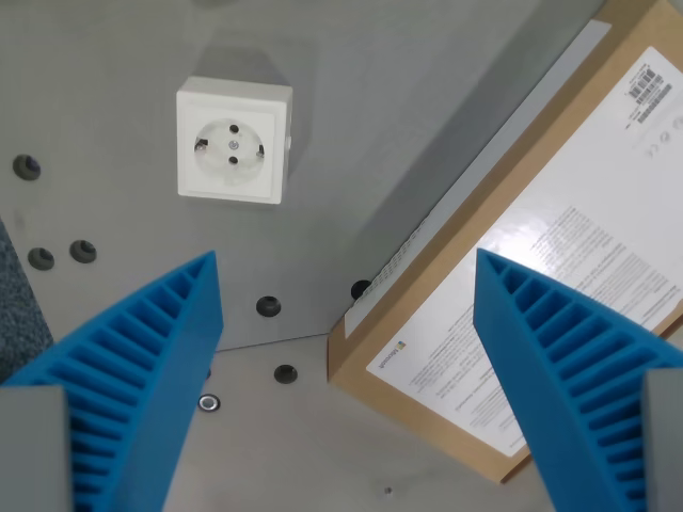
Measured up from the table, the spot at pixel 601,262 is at 6.2 cm.
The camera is 41.2 cm above the table.
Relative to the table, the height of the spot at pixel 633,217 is 6.3 cm.
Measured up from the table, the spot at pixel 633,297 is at 6.3 cm.
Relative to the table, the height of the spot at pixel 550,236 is 6.1 cm.
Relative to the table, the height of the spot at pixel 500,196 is 6.0 cm.
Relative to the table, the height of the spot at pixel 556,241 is 6.2 cm.
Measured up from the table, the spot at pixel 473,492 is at 0.0 cm.
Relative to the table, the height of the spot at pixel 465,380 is 6.2 cm.
